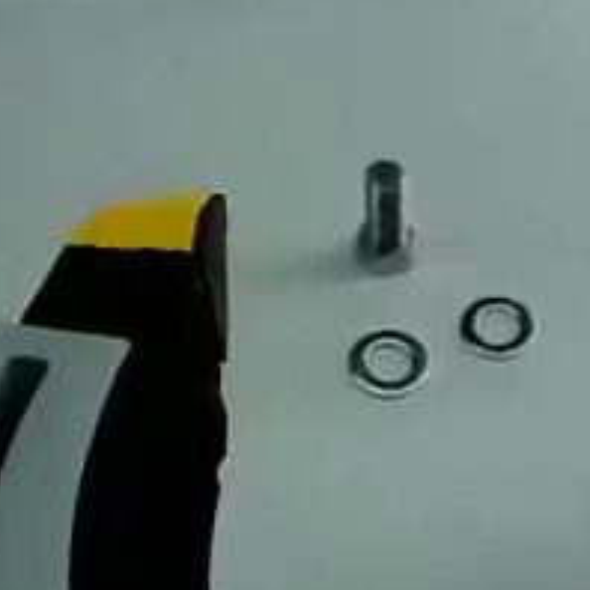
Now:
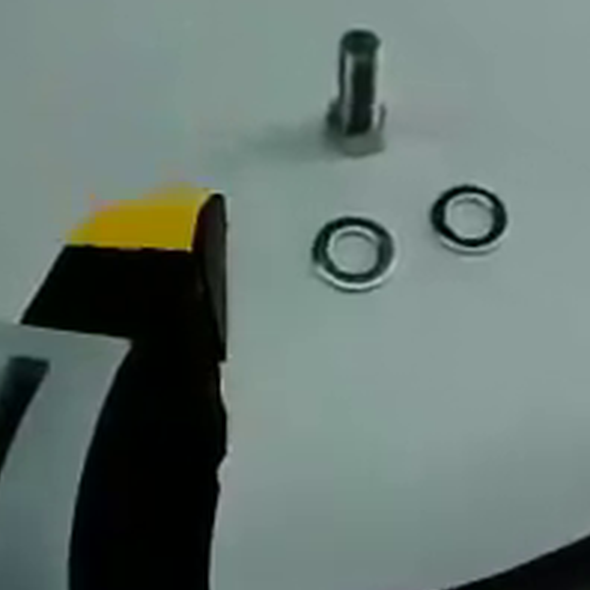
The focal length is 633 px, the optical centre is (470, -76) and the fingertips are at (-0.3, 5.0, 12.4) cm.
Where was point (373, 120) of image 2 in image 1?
[402, 241]
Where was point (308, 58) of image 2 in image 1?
[334, 184]
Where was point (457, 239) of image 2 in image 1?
[486, 346]
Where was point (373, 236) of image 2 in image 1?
[405, 346]
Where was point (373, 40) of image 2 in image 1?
[397, 169]
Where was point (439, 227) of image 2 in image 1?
[469, 336]
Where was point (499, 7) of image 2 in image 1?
[514, 126]
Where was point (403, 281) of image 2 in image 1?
[436, 387]
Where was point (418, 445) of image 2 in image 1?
[455, 532]
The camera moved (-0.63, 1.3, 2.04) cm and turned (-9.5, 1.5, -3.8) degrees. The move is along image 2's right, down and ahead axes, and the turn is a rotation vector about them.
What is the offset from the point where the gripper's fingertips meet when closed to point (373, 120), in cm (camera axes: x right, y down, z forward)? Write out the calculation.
Match in image 1: (402, 241)
Lens distortion: too large to triangulate
Estimated depth ≈ 28.4 cm
Right of the camera ≈ -4.5 cm
Down from the camera ≈ 9.2 cm
Offset = (right, down, depth) - fingertips = (-4.5, 9.2, 28.4) - (-0.3, 5.0, 12.4) = (-4.2, 4.2, 16.0) cm
Would the fingertips close on that exact spot? no
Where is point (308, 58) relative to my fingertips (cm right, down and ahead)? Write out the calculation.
Match in image 1: (334, 184)
Lens distortion: too large to triangulate
Estimated depth ≈ 33.1 cm
Right of the camera ≈ -8.8 cm
Down from the camera ≈ 7.3 cm
Offset = (right, down, depth) - fingertips = (-8.8, 7.3, 33.1) - (-0.3, 5.0, 12.4) = (-8.5, 2.3, 20.7) cm
Would the fingertips close on that exact spot? no
